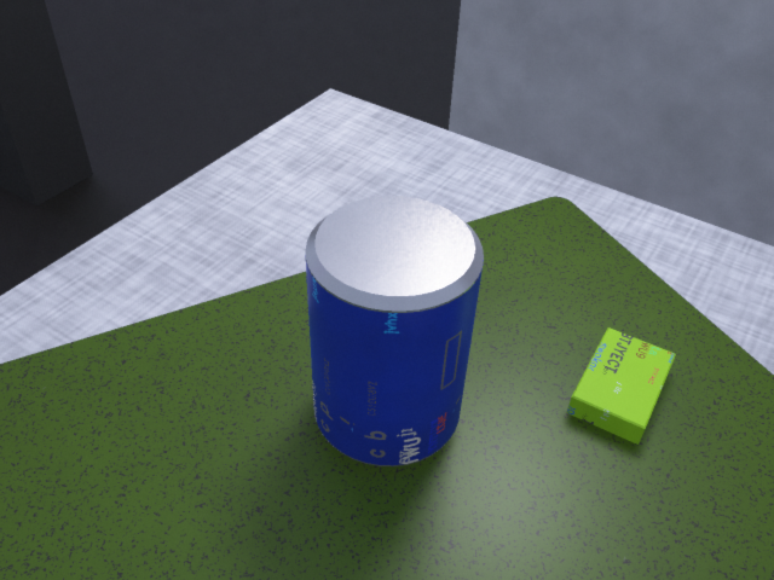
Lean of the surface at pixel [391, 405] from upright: 0 deg
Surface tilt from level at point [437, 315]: 90 deg
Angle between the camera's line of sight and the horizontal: 42 deg
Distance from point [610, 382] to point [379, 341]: 148mm
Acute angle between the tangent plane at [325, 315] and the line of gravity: 0 deg
